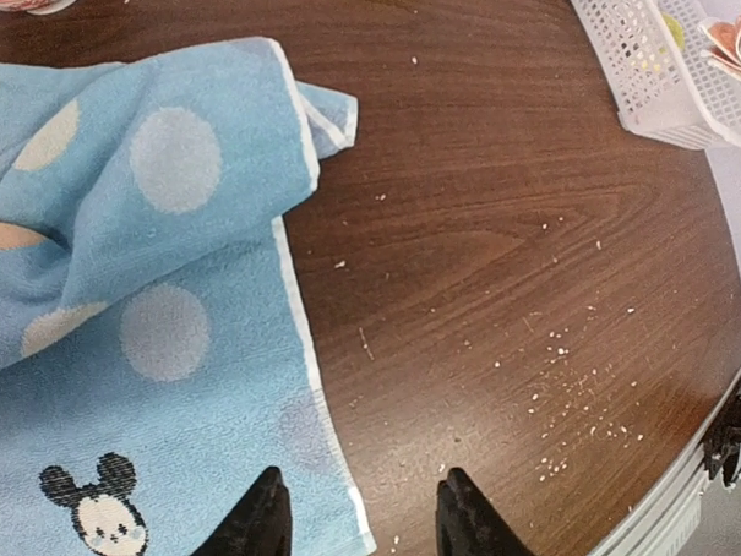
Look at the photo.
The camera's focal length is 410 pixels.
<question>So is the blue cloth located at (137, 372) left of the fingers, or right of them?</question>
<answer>Left.</answer>
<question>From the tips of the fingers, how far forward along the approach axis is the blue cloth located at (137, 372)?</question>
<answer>2.9 in.</answer>
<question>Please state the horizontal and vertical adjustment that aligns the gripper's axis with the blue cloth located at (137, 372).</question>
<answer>4.2 in to the left; 1.0 in down.</answer>
